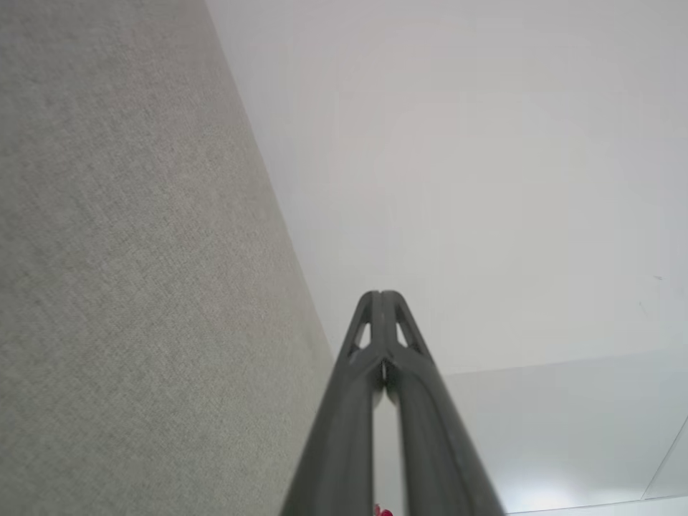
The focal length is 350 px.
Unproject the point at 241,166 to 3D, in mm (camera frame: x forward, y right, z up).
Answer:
(350, -99, 89)

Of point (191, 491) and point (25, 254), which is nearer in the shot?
point (25, 254)

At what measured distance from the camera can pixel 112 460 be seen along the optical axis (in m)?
0.180

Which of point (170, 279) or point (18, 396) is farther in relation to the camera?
point (170, 279)

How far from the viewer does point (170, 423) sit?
8.53 inches

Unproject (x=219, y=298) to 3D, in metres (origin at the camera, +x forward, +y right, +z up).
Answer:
(0.279, -0.094, -0.031)

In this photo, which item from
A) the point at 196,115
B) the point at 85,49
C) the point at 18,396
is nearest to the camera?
the point at 18,396

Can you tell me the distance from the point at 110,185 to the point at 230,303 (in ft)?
0.411

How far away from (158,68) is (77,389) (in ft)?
0.693

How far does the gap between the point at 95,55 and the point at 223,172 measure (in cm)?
12.6

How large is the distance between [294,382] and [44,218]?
11.02 inches

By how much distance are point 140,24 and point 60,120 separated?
11.2 centimetres

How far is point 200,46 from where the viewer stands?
31.3cm

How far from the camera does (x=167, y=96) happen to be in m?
0.256

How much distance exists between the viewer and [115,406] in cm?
18.6

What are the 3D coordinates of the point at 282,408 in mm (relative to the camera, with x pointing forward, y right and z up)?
(347, -59, -145)

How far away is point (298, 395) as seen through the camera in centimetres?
39.0

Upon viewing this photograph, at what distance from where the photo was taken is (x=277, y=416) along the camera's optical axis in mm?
336

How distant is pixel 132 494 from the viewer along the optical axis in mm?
188

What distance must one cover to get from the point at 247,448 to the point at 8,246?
213 millimetres

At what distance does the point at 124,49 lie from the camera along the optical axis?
222 mm

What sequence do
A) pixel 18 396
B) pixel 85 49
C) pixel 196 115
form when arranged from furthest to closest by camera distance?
pixel 196 115
pixel 85 49
pixel 18 396
